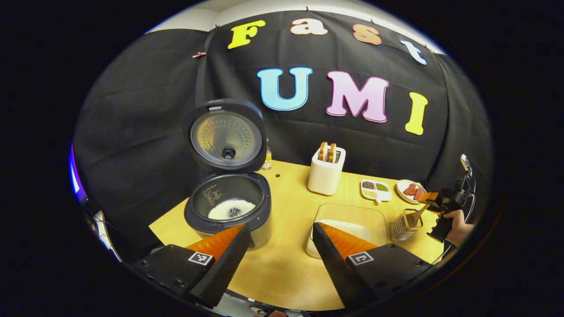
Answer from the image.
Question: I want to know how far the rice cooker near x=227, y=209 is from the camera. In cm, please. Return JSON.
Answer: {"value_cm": 41.1}

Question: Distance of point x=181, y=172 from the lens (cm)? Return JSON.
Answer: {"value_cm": 83.3}

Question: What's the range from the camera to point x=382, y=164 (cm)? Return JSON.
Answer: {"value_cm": 72.9}

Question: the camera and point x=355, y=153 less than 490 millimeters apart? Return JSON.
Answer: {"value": false}

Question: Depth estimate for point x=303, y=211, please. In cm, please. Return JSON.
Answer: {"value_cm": 48.9}

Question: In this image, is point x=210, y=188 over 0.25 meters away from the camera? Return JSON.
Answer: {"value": true}

